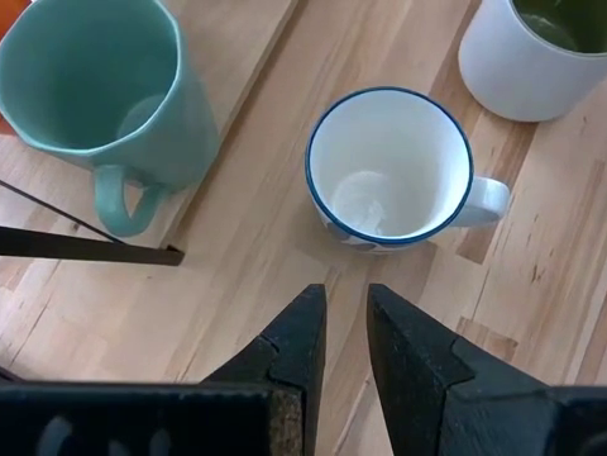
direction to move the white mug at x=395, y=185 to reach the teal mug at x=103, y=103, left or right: left
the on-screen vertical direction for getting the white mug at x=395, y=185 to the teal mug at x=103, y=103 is up
